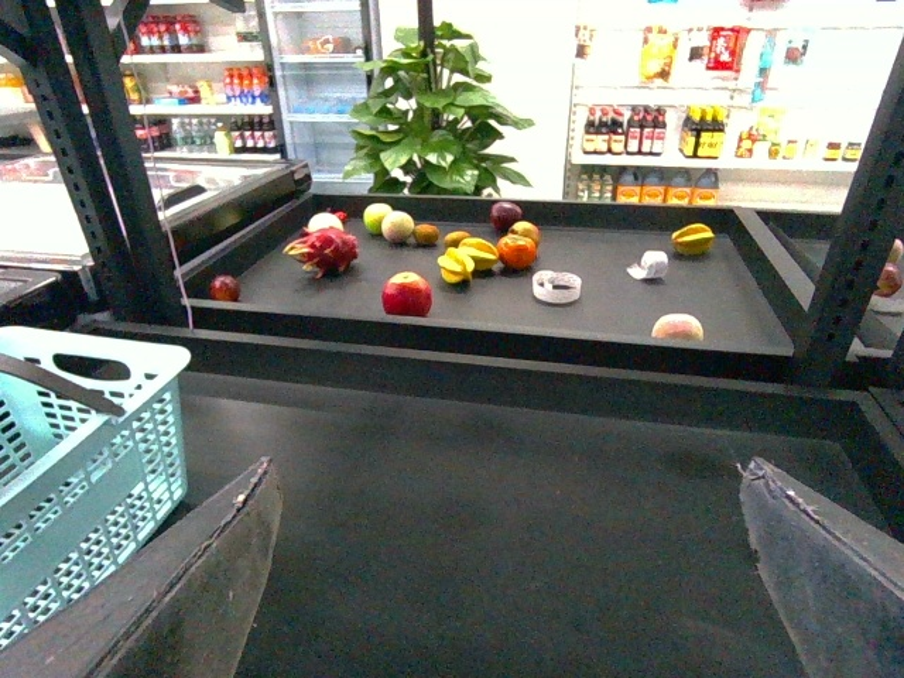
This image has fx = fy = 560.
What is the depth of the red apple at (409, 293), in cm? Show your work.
Real size ≈ 9.3 cm
Edge pixels: (382, 293), (431, 293)
Apparent size = 431 - 382 = 49 px
Depth = focal length · real size / apparent size = 560 · 9.3 / 49 = 106.3 cm
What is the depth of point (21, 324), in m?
0.87
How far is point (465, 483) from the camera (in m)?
0.70
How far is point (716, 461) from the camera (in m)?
0.72
